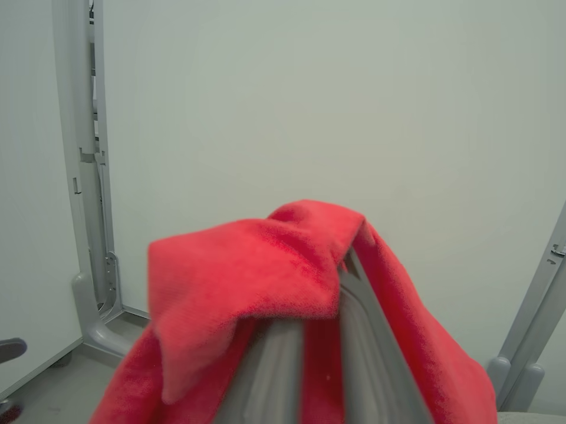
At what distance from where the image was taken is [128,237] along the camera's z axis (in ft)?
2.557

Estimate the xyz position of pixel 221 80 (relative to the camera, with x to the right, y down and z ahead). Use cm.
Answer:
(-11.6, -25.3, 56.8)

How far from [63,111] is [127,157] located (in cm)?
15.6

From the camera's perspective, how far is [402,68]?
46.0 centimetres

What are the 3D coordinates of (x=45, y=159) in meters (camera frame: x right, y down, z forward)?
(-0.441, -0.097, 0.568)

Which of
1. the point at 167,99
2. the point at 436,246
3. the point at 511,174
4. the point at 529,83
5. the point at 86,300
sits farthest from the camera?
the point at 86,300

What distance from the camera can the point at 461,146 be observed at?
1.560 ft

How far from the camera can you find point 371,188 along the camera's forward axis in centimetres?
55.2

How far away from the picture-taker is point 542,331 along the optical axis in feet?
1.693

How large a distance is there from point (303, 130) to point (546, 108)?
409mm

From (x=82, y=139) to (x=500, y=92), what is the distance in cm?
81.9

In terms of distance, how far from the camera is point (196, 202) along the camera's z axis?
2.256 ft

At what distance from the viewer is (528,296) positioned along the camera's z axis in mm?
512

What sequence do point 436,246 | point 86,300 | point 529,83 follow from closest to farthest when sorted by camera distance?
1. point 529,83
2. point 436,246
3. point 86,300

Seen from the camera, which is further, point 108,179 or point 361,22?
point 108,179

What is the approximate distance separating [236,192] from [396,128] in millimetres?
353

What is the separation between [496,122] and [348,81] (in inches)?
10.17

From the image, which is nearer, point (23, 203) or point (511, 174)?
point (511, 174)

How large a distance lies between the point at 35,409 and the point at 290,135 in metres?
0.790

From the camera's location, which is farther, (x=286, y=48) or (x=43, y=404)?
(x=43, y=404)

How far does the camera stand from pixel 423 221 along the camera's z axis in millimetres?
539

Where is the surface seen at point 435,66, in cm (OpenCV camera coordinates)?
(24.8, -23.7, 44.3)

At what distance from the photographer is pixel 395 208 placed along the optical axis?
549mm
